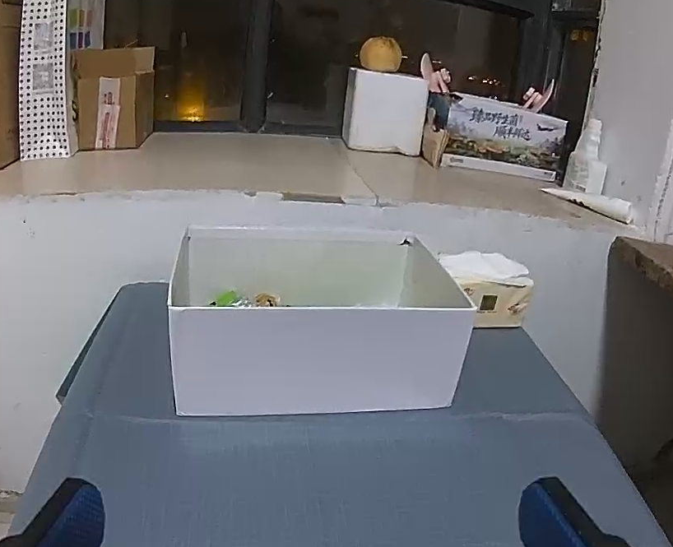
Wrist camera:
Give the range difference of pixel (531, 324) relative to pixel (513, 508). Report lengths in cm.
approximately 50.3cm
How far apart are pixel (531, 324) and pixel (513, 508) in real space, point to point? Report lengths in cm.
approximately 55.6cm
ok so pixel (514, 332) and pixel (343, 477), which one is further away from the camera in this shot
pixel (514, 332)
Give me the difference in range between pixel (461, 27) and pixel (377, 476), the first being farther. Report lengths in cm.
approximately 77.8cm
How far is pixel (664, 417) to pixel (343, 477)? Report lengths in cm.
approximately 114.2cm
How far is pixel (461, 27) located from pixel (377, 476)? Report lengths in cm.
approximately 117.5cm
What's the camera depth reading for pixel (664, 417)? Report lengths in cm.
approximately 111.4cm
